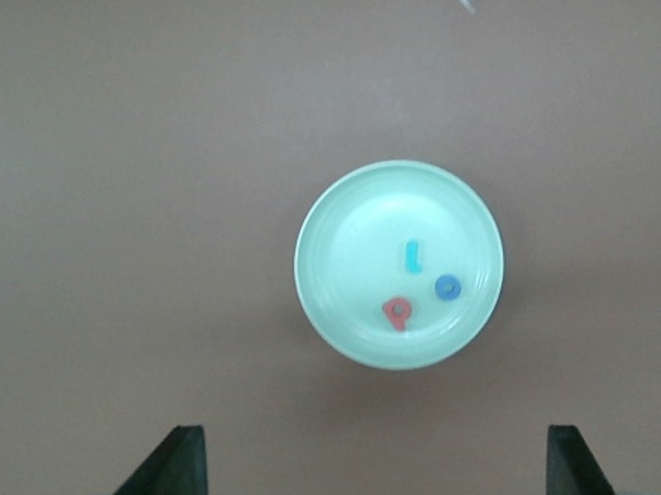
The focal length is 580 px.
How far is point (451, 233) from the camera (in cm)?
56.8
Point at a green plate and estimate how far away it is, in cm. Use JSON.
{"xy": [399, 257], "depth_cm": 56.9}
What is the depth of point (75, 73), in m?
0.55
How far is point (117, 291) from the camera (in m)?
0.56
